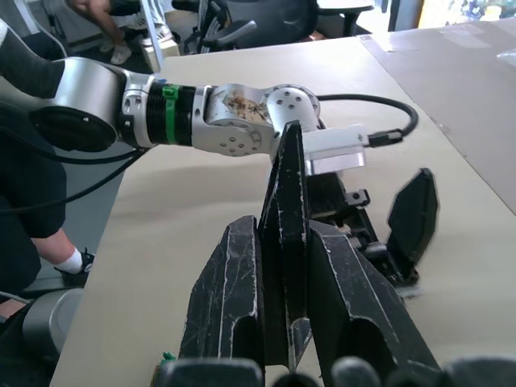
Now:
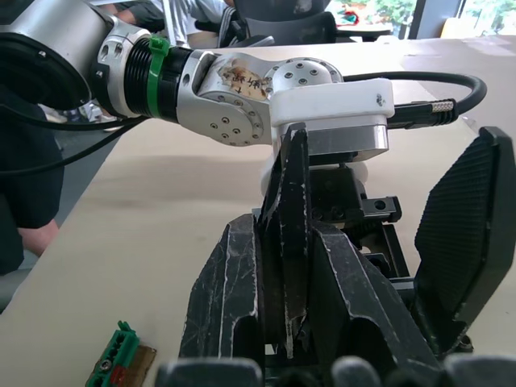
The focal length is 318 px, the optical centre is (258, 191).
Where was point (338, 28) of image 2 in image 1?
[320, 6]
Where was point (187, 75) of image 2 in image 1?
[197, 109]
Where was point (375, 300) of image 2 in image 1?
on the gripper
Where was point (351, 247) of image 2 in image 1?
on the gripper
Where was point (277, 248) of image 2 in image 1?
on the gripper
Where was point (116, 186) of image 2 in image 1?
[138, 204]
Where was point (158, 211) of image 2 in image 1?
[180, 226]
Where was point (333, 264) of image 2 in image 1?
on the gripper
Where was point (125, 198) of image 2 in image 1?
[148, 215]
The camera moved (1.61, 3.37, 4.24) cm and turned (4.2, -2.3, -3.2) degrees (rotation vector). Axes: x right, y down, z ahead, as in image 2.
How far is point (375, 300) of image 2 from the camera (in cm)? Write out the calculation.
Match in image 1: it moves with the camera, so can't triangulate
Depth by eye ≈ 6.1 cm
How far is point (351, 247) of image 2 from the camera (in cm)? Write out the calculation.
Match in image 1: it moves with the camera, so can't triangulate
Depth by eye ≈ 7.4 cm
